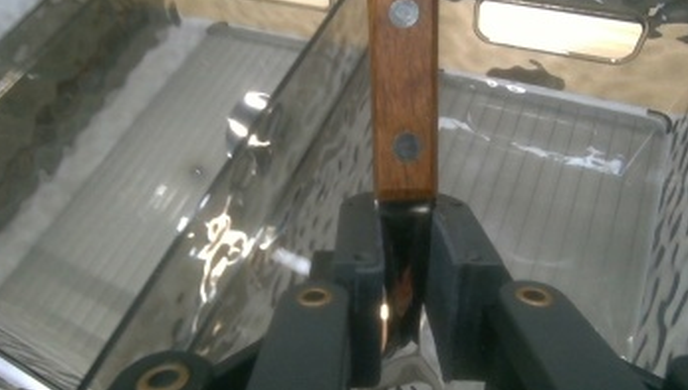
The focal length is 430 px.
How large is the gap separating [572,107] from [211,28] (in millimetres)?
272

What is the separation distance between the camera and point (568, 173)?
0.767 ft

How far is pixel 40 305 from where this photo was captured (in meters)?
0.252

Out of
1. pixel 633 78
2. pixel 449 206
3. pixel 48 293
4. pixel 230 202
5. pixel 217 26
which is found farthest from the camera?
pixel 217 26

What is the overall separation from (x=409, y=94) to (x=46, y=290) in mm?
263

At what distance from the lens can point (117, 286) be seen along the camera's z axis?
0.820ft

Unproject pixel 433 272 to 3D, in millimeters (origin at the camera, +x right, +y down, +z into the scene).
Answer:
(18, 16, 88)

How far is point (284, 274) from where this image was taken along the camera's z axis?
0.188m

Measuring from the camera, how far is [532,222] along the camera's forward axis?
224 millimetres

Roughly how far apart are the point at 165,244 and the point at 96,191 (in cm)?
7.1

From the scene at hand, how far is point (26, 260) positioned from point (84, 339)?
7.4 centimetres

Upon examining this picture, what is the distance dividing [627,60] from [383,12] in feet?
0.650

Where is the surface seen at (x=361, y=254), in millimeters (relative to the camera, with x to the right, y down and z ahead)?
(3, 11, 78)

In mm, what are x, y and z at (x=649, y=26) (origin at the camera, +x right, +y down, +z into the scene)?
(147, -81, 200)

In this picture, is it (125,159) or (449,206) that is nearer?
(449,206)

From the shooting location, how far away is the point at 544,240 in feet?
0.715

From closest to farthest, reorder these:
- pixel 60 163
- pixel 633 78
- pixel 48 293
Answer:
pixel 633 78
pixel 48 293
pixel 60 163

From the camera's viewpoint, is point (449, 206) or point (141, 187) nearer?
point (449, 206)

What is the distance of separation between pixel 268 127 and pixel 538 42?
15.7cm

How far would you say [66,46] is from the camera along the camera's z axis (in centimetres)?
28.2

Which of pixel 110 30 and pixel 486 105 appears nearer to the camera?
pixel 486 105

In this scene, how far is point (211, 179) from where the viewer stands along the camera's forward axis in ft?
0.906

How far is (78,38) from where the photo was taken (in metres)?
0.287
